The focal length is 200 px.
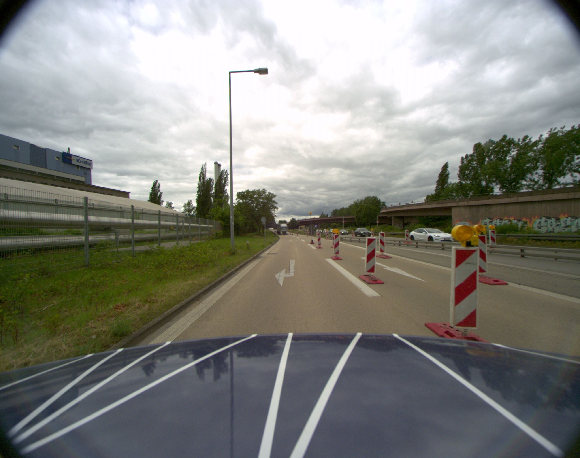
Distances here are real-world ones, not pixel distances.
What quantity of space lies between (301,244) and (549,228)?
90.6 feet

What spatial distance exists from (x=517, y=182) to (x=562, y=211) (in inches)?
1166

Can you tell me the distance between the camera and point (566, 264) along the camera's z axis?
8195 mm

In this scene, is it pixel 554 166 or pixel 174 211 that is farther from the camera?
pixel 174 211

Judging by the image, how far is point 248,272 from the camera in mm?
8498

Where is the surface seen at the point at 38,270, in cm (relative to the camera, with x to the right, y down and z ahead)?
(-853, 133, 688)

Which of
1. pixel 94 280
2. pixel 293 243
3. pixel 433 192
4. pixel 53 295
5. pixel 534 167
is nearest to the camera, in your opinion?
pixel 53 295

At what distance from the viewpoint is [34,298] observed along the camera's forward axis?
15.5 feet

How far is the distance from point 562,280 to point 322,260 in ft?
26.5

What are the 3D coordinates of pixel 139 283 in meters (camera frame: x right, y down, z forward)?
(-4.56, 1.57, 6.13)

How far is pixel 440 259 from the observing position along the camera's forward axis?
10167 mm

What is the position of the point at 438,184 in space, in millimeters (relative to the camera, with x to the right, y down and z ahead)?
(47972, -15220, 66243)

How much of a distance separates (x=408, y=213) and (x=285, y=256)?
53.1 metres

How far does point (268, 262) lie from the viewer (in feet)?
35.3

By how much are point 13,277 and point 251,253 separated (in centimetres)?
962

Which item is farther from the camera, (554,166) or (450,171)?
(450,171)

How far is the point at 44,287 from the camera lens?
551 centimetres

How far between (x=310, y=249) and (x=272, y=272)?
30.5ft

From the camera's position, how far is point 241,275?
7912mm

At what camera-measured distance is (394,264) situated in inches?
356

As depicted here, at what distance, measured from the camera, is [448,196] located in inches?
2309

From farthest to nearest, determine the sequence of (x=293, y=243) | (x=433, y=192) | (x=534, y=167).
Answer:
(x=433, y=192) → (x=534, y=167) → (x=293, y=243)

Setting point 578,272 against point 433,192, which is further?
point 433,192
